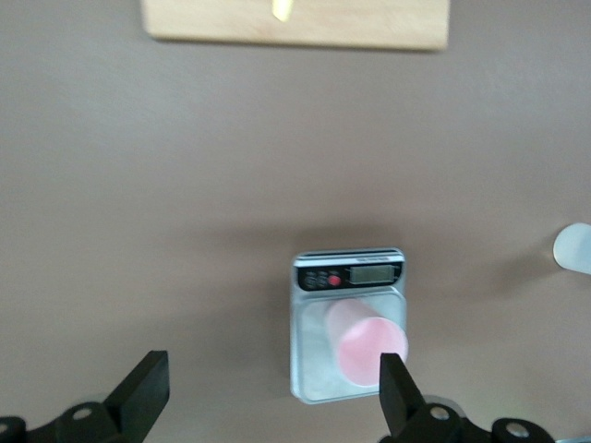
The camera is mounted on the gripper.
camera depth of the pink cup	360 millimeters
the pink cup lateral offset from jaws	right by 91 millimeters
